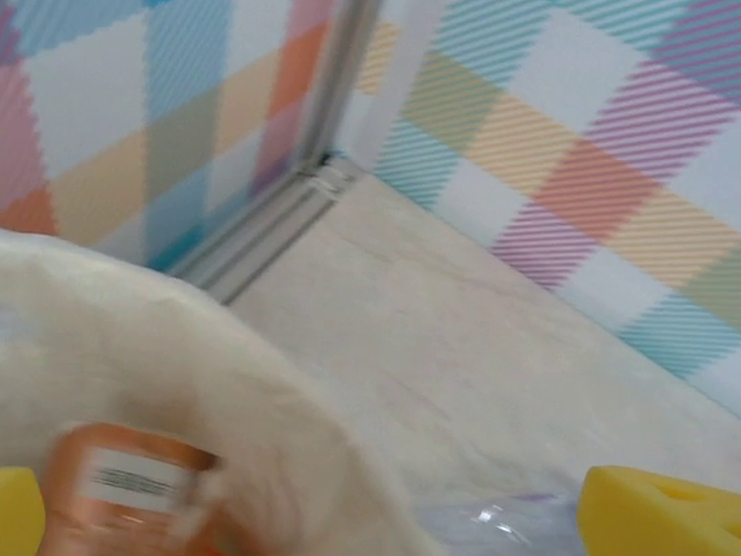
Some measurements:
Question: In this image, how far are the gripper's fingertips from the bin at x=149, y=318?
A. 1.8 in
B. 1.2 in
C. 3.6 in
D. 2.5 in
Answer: C. 3.6 in

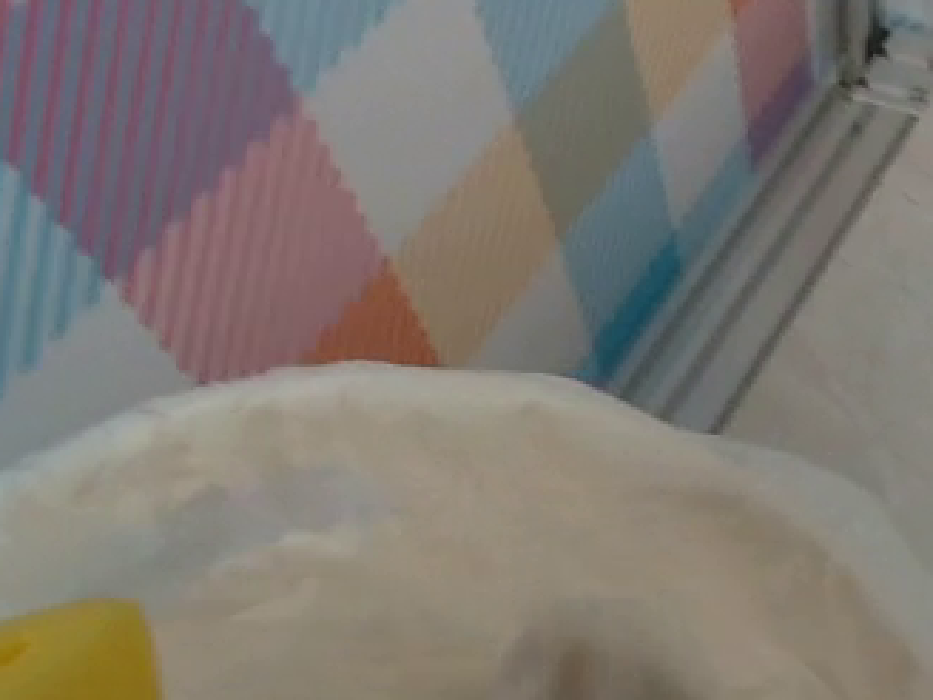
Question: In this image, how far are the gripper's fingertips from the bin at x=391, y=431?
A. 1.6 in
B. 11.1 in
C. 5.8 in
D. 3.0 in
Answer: C. 5.8 in

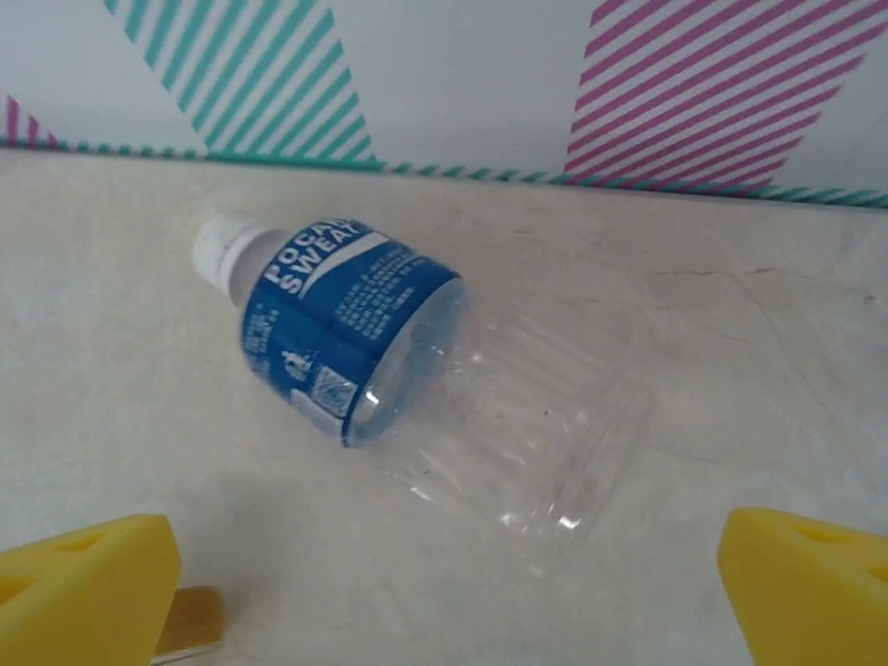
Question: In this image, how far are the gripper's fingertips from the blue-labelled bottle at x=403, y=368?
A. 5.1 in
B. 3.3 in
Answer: B. 3.3 in

